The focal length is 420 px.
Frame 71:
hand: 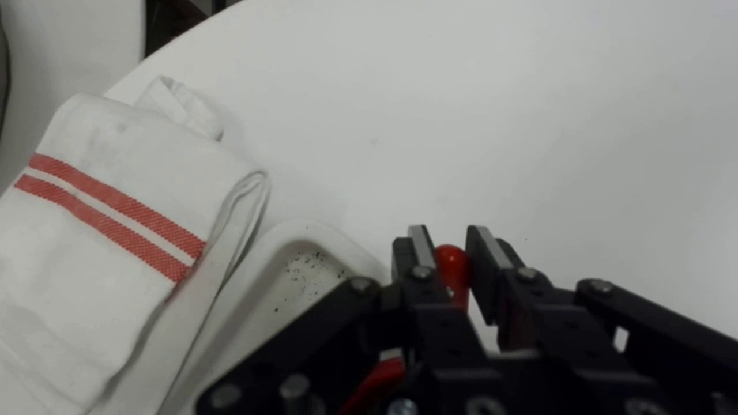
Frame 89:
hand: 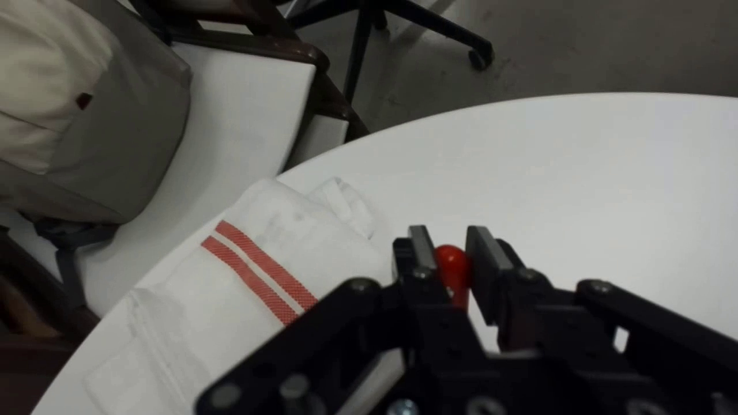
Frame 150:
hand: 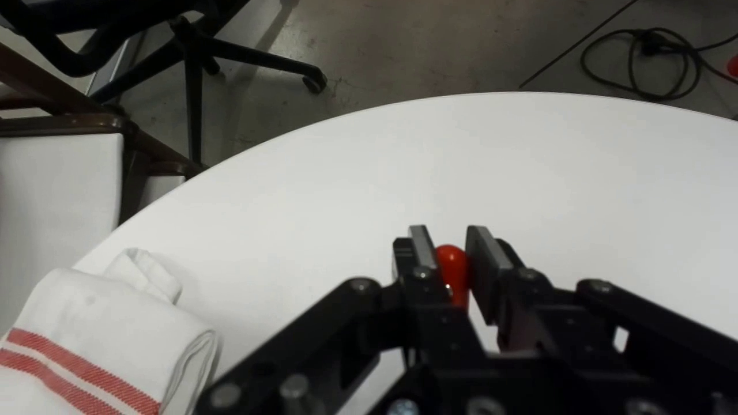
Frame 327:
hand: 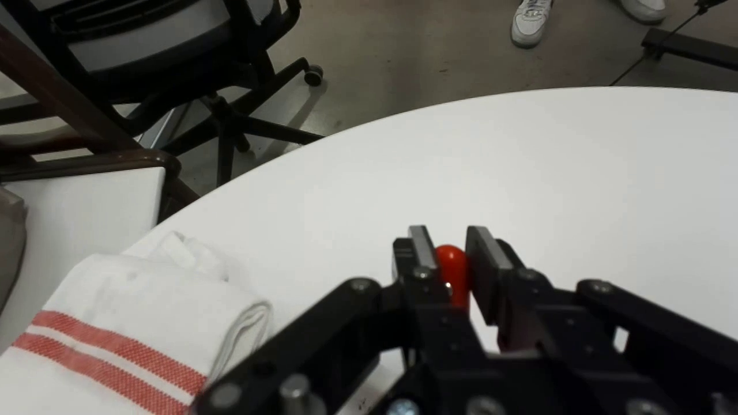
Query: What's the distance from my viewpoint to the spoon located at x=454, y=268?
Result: 160mm
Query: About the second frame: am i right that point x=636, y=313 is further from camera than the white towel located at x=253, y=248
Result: no
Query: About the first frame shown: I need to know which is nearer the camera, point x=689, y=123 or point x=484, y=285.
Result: point x=484, y=285
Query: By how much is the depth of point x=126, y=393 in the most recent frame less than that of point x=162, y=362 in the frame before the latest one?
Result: 46mm
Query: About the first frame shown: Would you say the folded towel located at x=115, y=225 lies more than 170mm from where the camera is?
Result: yes
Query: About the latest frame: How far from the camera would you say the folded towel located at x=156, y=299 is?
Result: 239mm
